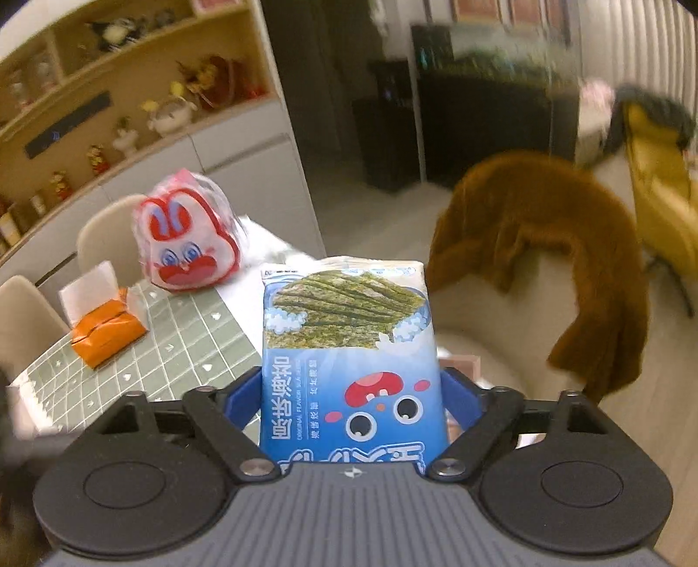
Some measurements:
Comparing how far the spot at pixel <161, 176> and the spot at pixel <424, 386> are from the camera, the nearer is the spot at pixel <424, 386>.
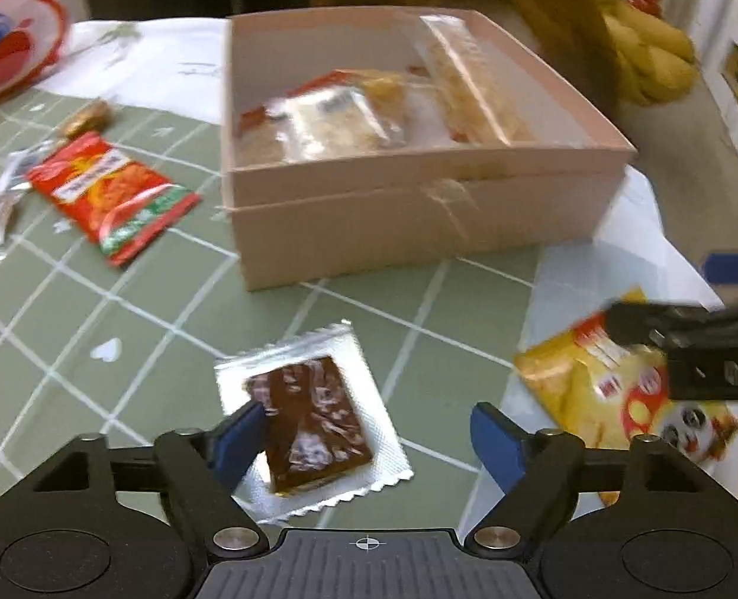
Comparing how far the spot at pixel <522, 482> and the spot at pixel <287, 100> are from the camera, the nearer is the spot at pixel <522, 482>.
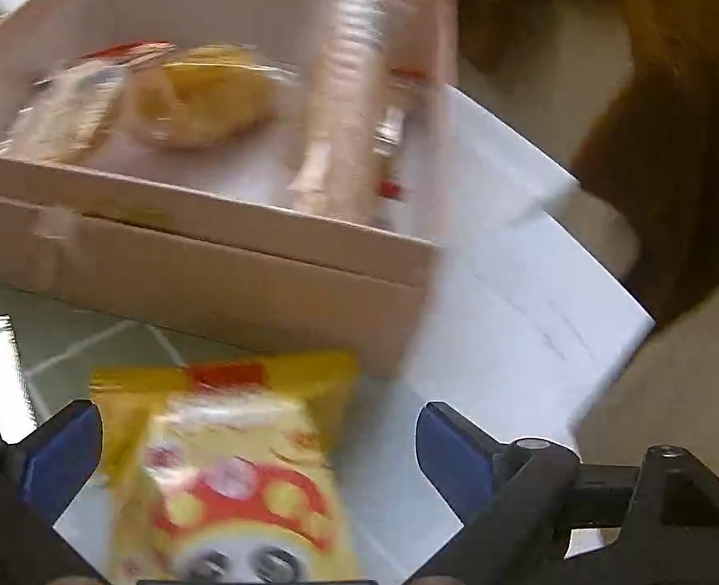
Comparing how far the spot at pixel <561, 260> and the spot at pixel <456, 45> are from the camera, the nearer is the spot at pixel <561, 260>.
